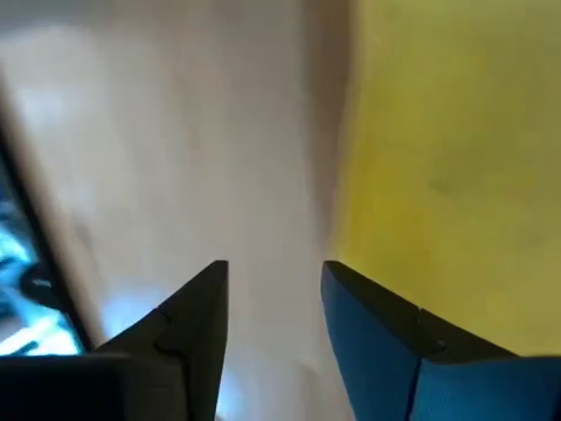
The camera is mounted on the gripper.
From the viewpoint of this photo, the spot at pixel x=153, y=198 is 24cm away.
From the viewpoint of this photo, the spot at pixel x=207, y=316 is 7cm away.
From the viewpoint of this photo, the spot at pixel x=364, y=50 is 13cm away.
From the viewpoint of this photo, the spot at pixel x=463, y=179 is 13cm away.
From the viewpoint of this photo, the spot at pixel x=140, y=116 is 22cm away.
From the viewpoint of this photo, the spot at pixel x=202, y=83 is 18cm away.
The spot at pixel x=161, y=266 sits 27cm from the camera.
